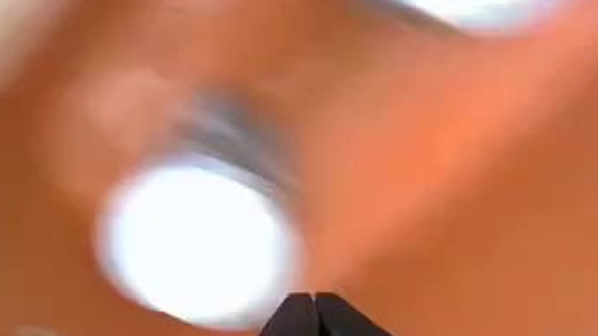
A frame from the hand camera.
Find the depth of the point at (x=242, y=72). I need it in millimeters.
roughly 248 mm
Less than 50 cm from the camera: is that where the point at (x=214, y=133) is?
yes
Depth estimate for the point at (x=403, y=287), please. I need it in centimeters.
roughly 25.9 cm
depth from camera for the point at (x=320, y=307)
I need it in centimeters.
roughly 9.6 cm
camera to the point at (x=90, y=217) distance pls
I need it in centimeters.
roughly 25.9 cm
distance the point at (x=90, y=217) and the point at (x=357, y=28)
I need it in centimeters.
roughly 14.7 cm
